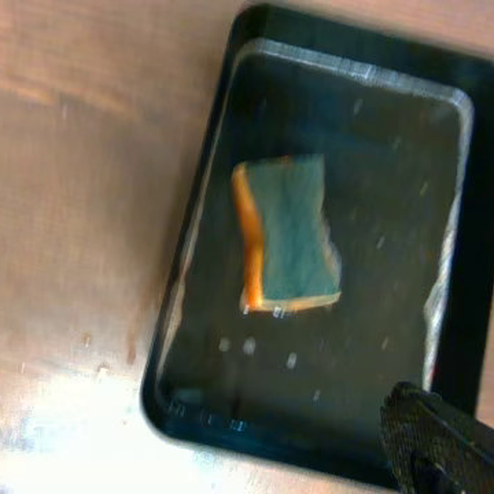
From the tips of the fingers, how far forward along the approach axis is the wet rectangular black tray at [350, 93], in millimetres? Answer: 254
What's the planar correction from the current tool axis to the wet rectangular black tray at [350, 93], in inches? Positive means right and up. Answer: [4.6, 1.3]
